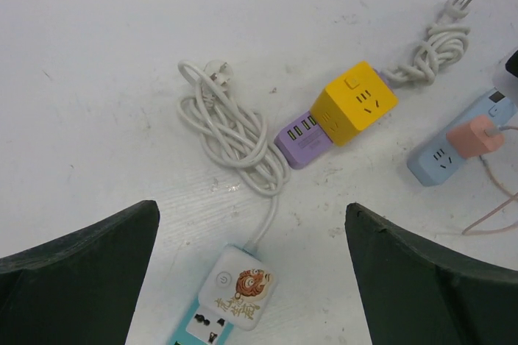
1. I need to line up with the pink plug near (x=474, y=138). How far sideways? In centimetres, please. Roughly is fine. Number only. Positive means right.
+25
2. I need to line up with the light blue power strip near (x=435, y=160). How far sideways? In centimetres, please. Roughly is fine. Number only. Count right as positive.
+22
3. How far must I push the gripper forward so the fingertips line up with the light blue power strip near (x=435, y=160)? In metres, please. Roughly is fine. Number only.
0.18
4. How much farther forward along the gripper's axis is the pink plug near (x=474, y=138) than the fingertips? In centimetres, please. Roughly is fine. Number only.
18
